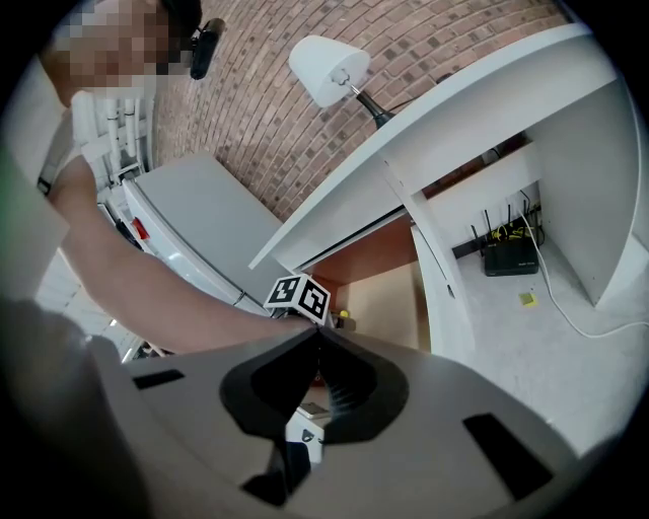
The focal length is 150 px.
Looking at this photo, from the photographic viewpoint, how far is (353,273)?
0.38 meters

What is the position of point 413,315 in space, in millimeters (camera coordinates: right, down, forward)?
(164, 110, 245)

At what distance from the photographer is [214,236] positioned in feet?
2.11

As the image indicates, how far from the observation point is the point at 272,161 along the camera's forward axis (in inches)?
30.12

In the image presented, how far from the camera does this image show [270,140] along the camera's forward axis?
0.68 metres

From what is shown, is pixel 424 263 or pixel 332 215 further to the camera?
pixel 332 215

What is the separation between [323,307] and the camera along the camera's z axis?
0.24 meters

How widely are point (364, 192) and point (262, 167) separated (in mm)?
862

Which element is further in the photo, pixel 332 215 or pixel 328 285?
pixel 328 285

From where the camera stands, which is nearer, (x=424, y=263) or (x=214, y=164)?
(x=424, y=263)

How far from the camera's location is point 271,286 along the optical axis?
2.459ft

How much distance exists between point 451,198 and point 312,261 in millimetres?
623

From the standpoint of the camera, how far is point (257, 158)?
77.6cm

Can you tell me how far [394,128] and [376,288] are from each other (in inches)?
12.41

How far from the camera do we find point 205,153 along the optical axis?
0.74 m

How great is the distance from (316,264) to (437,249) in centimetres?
25.2

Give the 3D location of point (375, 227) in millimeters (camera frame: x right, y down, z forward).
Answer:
(88, -46, 246)

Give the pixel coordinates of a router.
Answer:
[512, 262]
